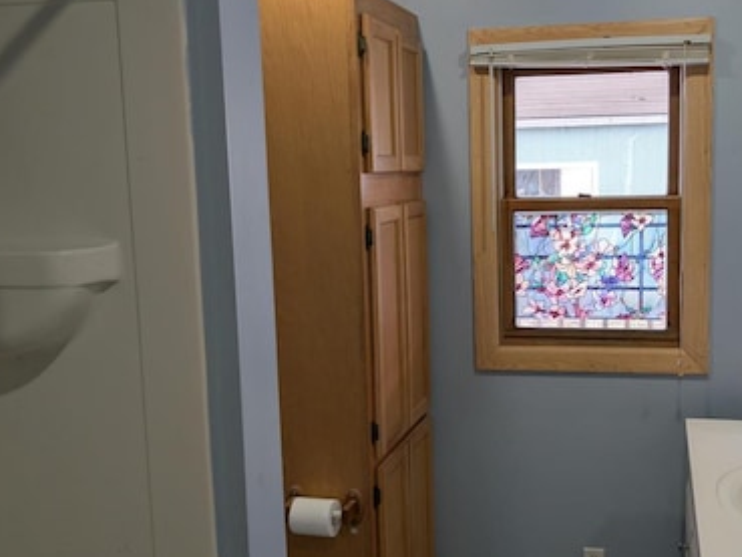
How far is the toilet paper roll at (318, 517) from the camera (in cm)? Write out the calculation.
Edge pixels: (286, 517), (343, 517)
Physical span ≈ 12.4 cm
Span in the image = 343 - 286 = 57 px
Focal length ≈ 880 px
Distance = focal length · physical span / span in the image = 880 · 12.4 / 57 = 191.4 cm
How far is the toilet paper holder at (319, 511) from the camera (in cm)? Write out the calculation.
Edge pixels: (285, 513), (363, 515)
Physical span ≈ 20.8 cm
Span in the image = √((363 - 285)² + (515 - 513)²) = 78 px
Distance = focal length · physical span / span in the image = 880 · 20.8 / 78 = 234.7 cm
